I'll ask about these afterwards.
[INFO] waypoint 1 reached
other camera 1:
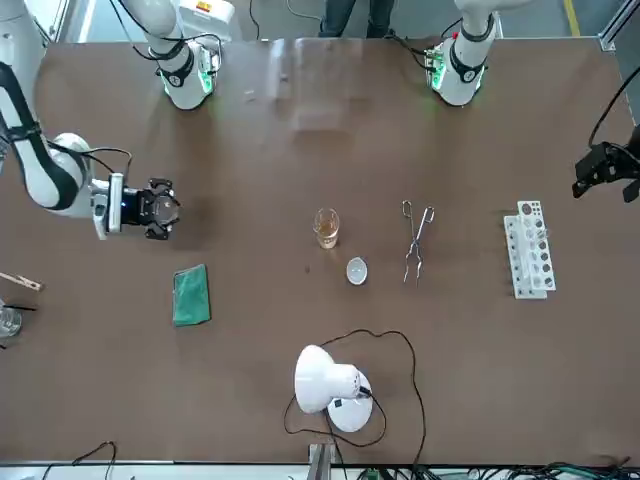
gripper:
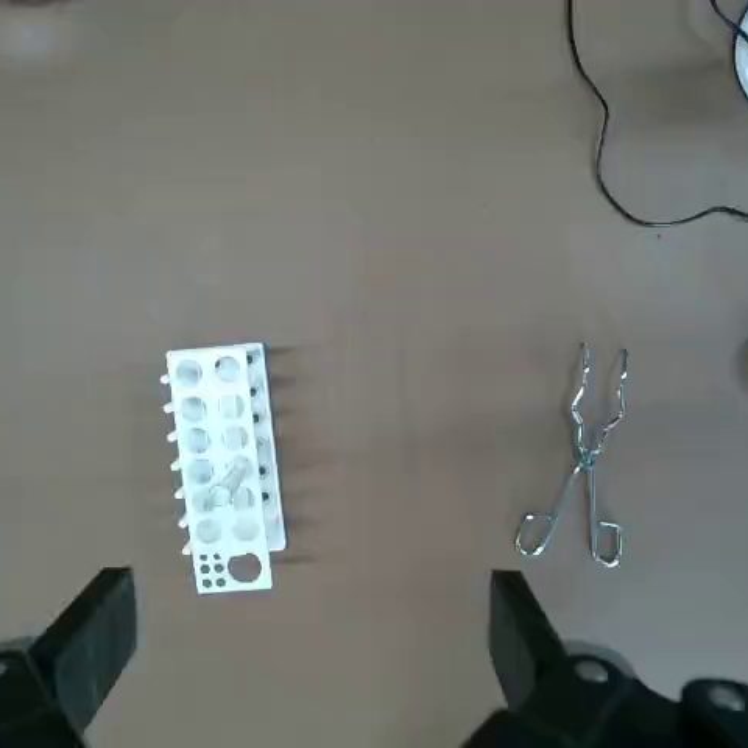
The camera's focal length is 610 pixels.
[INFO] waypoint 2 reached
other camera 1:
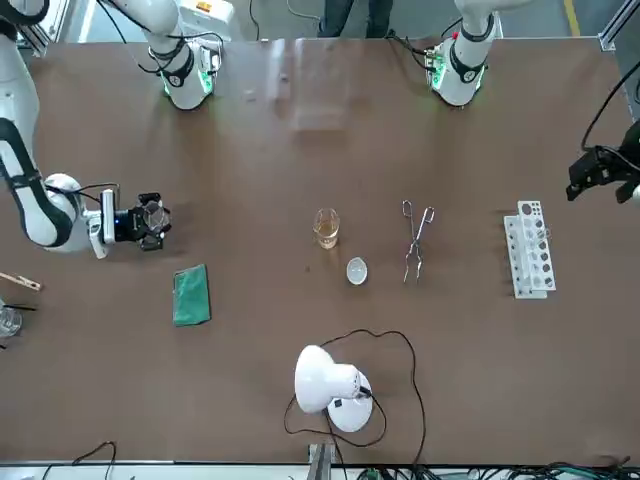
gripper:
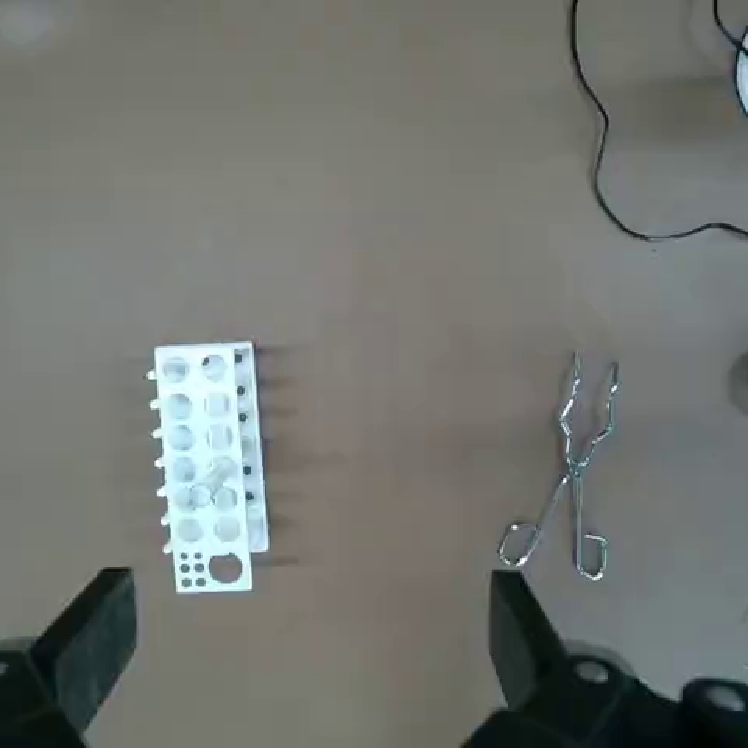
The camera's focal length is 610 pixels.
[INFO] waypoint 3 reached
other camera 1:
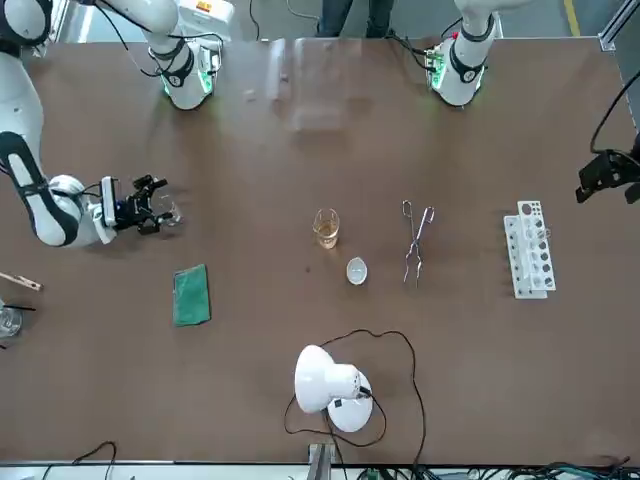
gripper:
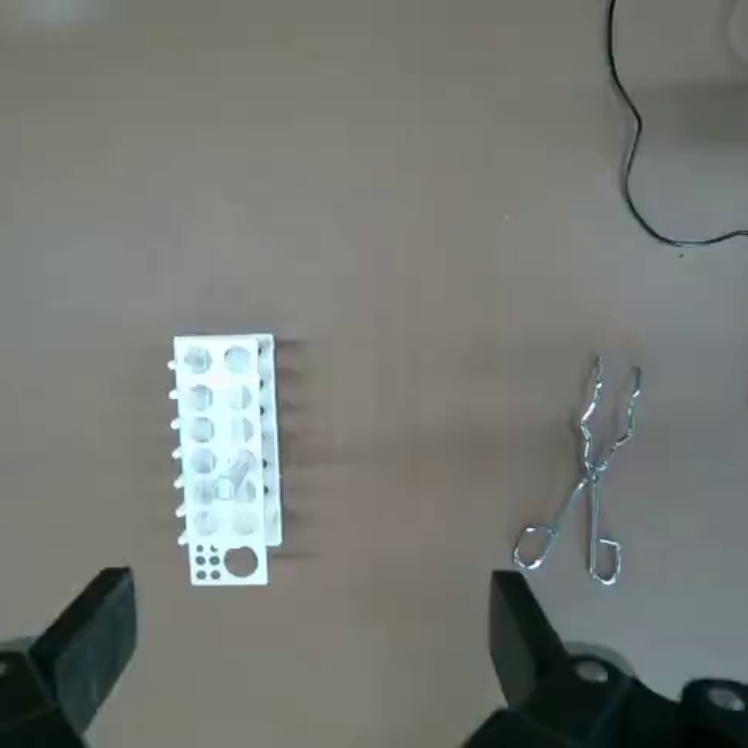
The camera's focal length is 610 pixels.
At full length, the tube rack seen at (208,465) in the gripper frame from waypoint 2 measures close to 22.3cm.
